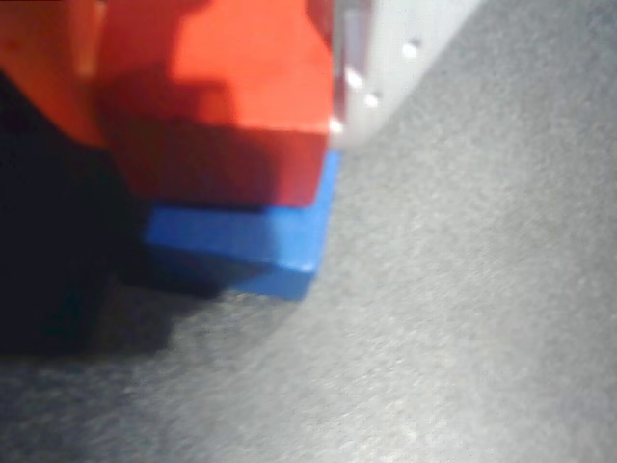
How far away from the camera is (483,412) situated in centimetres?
10.9

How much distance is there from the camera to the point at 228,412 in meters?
0.104

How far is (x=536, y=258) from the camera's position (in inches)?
4.72

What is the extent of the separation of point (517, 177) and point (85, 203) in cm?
8.4

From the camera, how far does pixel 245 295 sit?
0.112 m

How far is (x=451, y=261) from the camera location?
118 millimetres

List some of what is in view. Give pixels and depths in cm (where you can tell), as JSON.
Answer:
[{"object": "small bright blue cube", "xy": [241, 246], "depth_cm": 9.5}, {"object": "black mat", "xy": [463, 318], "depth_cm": 11.4}, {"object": "small plain red cube", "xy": [227, 106]}]

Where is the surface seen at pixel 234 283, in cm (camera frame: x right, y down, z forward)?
(-1.6, 0.9, 10.6)

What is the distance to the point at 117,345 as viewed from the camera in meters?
0.106

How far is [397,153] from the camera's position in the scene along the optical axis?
12.4cm

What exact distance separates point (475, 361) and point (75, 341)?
7.0cm

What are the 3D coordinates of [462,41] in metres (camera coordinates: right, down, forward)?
(0.028, -0.040, 0.134)

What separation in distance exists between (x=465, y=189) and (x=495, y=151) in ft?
0.037

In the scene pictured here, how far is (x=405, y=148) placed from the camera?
0.409 ft

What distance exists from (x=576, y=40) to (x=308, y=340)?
9.2cm
